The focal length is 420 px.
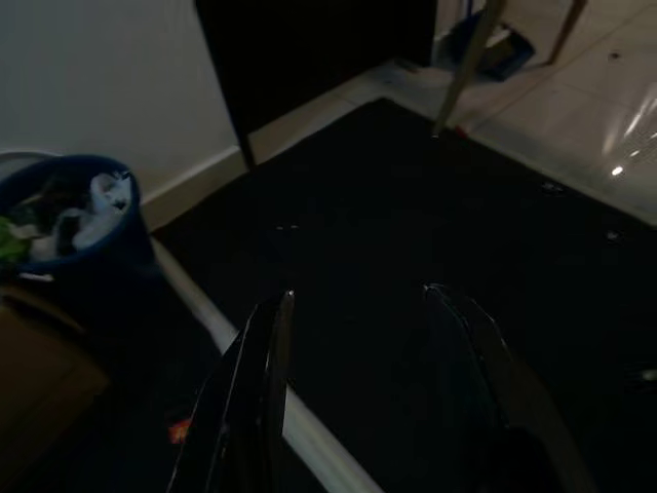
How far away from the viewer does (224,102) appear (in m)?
1.101

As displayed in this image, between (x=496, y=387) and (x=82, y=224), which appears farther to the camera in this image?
(x=82, y=224)

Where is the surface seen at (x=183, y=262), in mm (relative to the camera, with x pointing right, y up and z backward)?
(-367, -52, -1063)

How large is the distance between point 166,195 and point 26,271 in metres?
0.453

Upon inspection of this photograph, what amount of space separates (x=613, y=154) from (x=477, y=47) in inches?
20.24

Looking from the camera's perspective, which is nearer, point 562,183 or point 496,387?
point 496,387

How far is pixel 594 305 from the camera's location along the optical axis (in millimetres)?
884

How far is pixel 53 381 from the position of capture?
77.0cm

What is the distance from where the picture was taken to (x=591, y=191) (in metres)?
1.109

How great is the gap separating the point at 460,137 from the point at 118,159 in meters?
0.953

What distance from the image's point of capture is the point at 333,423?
796mm

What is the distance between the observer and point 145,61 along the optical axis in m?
0.921

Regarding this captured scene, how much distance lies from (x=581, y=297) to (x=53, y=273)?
104.0 cm

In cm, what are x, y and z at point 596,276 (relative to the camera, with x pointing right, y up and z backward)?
(59.3, -7.7, -92.8)

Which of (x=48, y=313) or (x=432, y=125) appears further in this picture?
(x=432, y=125)

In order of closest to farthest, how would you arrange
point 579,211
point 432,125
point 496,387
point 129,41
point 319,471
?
point 496,387
point 319,471
point 129,41
point 579,211
point 432,125

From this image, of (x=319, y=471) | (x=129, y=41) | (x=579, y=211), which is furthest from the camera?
(x=579, y=211)

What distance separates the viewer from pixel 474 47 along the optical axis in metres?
1.076

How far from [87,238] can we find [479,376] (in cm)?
86.9

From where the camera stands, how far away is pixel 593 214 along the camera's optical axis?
1.050 meters

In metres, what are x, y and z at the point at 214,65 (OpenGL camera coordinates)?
(-0.279, 0.431, -1.026)

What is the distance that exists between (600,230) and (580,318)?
27.2cm

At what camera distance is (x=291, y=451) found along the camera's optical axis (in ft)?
2.562
